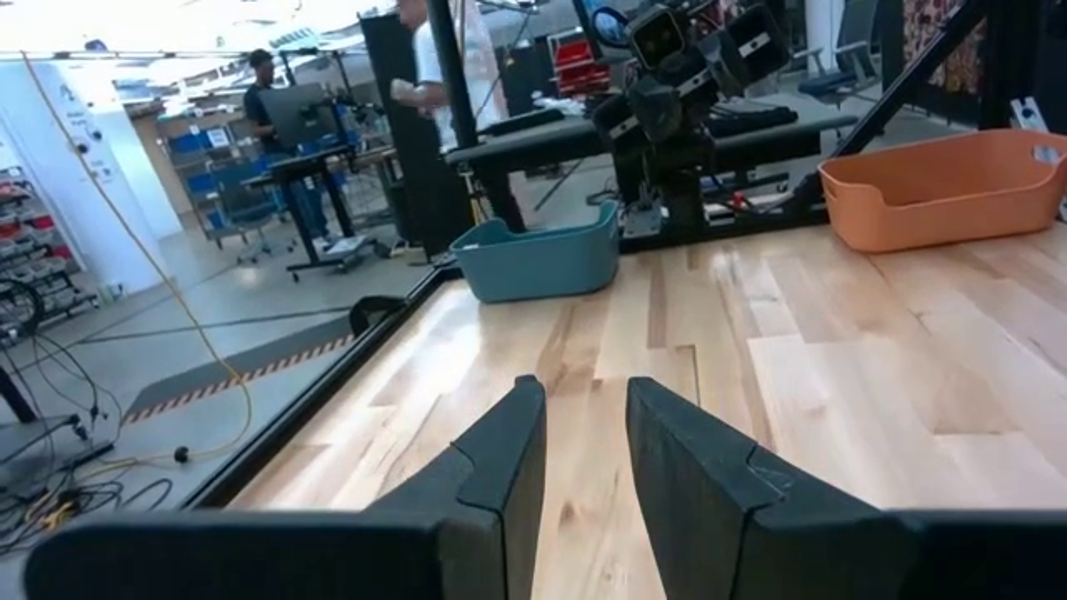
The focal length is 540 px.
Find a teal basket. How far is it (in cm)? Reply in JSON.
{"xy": [561, 260], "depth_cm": 62.4}
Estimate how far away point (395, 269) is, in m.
4.296
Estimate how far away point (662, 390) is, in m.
0.098
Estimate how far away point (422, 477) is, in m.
0.066
